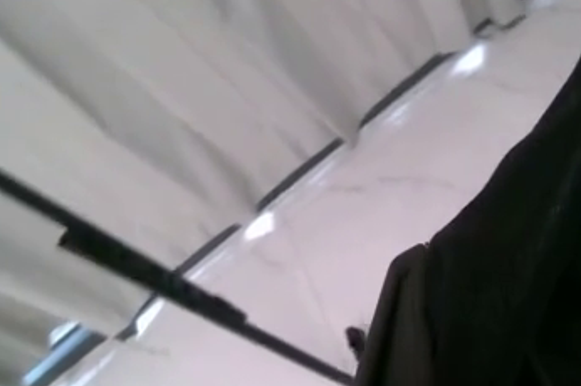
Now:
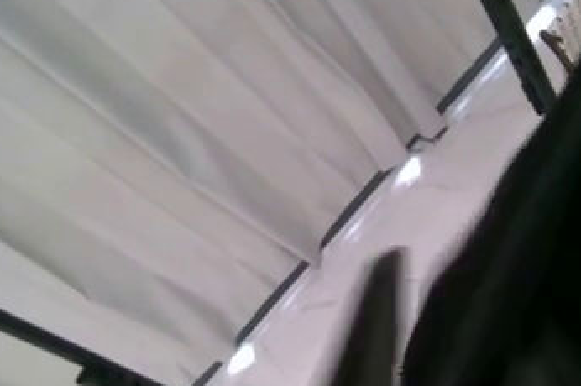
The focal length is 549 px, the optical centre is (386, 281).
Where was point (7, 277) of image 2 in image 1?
[28, 100]
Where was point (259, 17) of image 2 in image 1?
out of view
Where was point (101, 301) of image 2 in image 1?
[123, 142]
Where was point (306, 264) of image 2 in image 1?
[341, 141]
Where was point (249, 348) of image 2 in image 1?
[269, 216]
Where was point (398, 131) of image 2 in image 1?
[468, 11]
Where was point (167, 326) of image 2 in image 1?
[188, 179]
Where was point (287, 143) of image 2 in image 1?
[343, 2]
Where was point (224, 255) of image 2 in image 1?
[256, 116]
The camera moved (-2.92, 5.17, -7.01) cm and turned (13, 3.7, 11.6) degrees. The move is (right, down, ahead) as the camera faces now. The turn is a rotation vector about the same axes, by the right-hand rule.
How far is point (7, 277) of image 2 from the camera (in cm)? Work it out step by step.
Match in image 1: (28, 100)
Lens distortion: small
With the camera's turn undone = (28, 100) rotated by (-13, -3.7, -11.6) degrees = (-29, 303)
Disparity in x = -29 - 7 = -36 px
Pixels from centre = -29 - 386 = -415 px
Depth = (focal length * move right - pixels from centre * move ahead) / disparity = (549 * (-2.92) - (-415) * (-7.01)) / (-36) = (-1603.08 - 2909.15) / (-36) = -4512.23 / (-36) = 125.3 cm
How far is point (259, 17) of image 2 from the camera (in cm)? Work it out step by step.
Match in image 1: out of view, so can't triangulate
Estimated depth ≈ 135.2 cm
